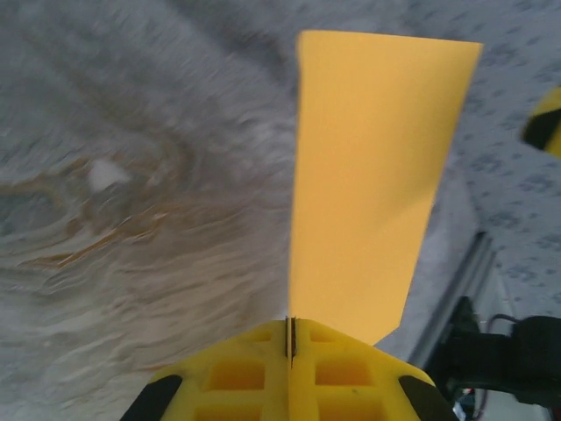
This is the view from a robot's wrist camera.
between point 189,340 and the sheet at 377,175 which is further from camera
Reply in plain English. -> Depth comparison of point 189,340 and the sheet at 377,175: the farther is point 189,340.
Camera distance of point 499,14? Reply in plain English. -> Along the camera's viewing axis, point 499,14 is 0.551 metres out.
From where this photo was taken, how far away is point 148,165? Reply in plain English. -> Along the camera's viewing axis, point 148,165 is 0.212 metres out.
Camera-to-point 46,341 range? Reply in plain English. -> Seen from the camera, point 46,341 lies at a depth of 0.161 metres.
Need depth of point 58,339 from the camera. Reply in plain English. -> Relative to the camera, point 58,339 sits at a depth of 0.164 metres.
Tell me how far it is between point 46,341 and the sheet at 377,175. Reply in plain English. -> Between point 46,341 and the sheet at 377,175, the distance is 0.173 metres.
Any idea how far point 519,248 is from point 499,14? Reply in plain English. -> A straight line from point 519,248 to point 499,14 would be 0.414 metres long.
